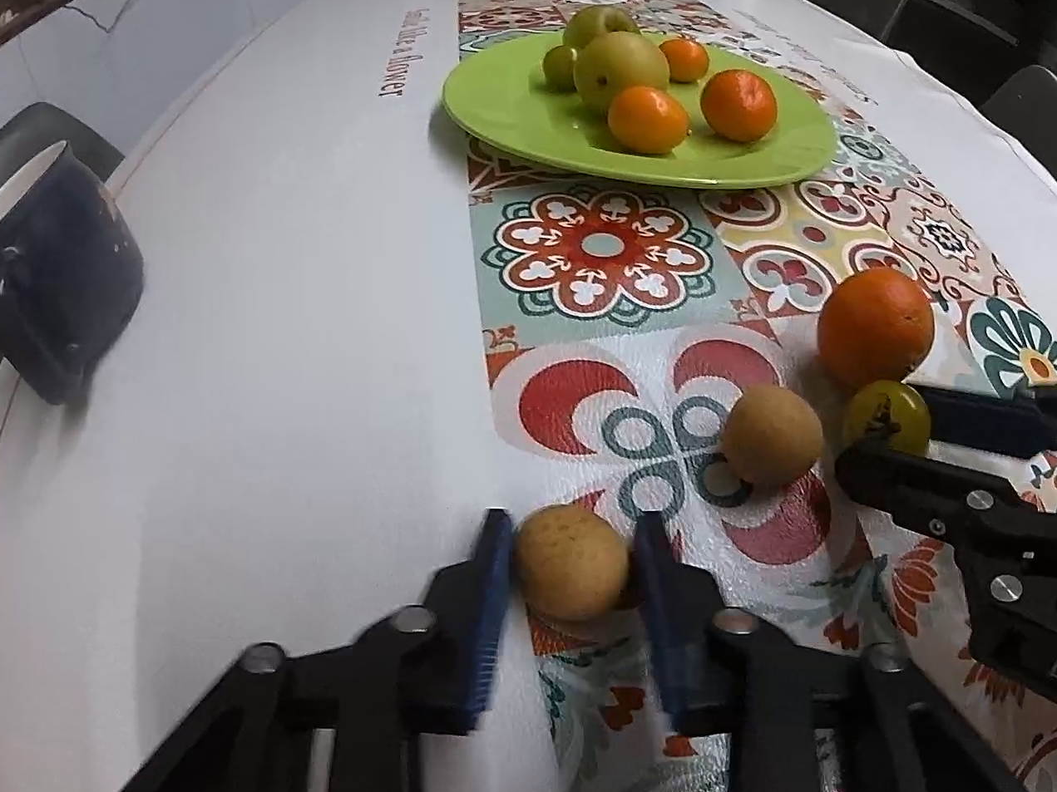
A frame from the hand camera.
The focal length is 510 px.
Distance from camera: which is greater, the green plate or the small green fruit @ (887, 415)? green plate
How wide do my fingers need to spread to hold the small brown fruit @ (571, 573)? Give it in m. 0.025
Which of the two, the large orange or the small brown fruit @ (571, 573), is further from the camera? large orange
